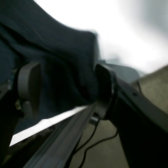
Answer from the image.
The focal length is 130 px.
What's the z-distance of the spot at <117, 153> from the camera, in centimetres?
110.9 cm
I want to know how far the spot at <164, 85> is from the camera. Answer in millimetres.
788 mm
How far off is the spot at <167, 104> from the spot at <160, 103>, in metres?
0.033 m
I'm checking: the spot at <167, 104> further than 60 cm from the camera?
yes
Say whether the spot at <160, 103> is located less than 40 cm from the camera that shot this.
no
